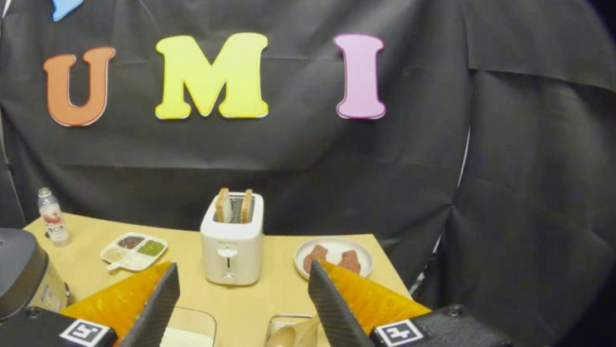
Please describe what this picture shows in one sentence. A table set with a white toaster holding bread, a small bottle, a divided dish and a plate of reddish-brown food stands before a black cloth backdrop with colorful letters, with parts of a gripper visible in the foreground.
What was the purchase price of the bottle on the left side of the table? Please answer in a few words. The photo cannot show that.
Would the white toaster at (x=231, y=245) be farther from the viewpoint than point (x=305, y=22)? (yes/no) no
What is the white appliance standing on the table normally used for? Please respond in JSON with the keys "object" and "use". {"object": "toaster", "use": "toasting slices of bread"}
